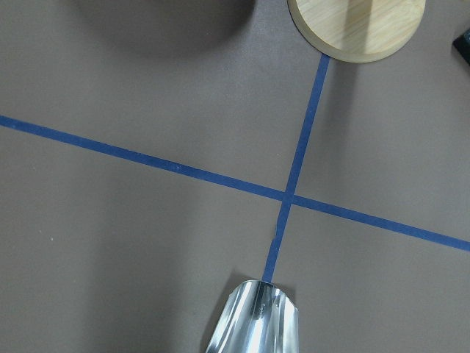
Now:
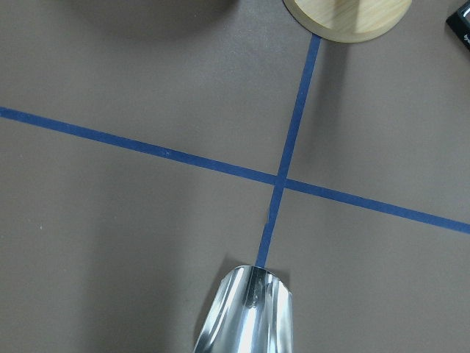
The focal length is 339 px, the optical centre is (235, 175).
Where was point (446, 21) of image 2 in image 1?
[453, 43]
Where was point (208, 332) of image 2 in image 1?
[216, 346]
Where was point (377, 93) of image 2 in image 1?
[384, 113]
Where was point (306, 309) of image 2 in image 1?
[311, 324]
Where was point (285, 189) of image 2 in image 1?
[292, 205]
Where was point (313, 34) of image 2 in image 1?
[322, 54]
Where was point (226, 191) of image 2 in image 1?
[235, 206]
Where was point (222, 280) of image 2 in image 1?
[229, 295]
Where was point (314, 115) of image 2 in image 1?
[322, 133]
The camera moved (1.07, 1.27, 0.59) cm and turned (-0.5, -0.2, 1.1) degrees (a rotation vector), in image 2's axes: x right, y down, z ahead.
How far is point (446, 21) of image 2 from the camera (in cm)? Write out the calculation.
Match in image 1: (453, 43)
Lens distortion: small
Without the rotation = (453, 43) rotated by (0.5, 0.2, -1.1) degrees = (453, 35)
Parallax in y = 35 - 21 = 14 px
Pixels from centre = 35 - 175 = -140 px
Depth = (focal length · move down - pixels from centre · move ahead) / parallax = (339 · 1.27 - (-140) · 0.59) / 14 = (430.53 - (-82.6)) / 14 = 513.13 / 14 = 36.7 cm
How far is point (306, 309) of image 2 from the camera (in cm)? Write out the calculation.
Match in image 1: (311, 324)
Lens distortion: small
Without the rotation = (311, 324) rotated by (0.5, 0.2, -1.1) degrees = (315, 319)
Parallax in y = 319 - 309 = 10 px
Pixels from centre = 319 - 175 = 144 px
Depth = (focal length · move down - pixels from centre · move ahead) / parallax = (339 · 1.27 - 144 · 0.59) / 10 = (430.53 - 84.96) / 10 = 345.57 / 10 = 34.6 cm
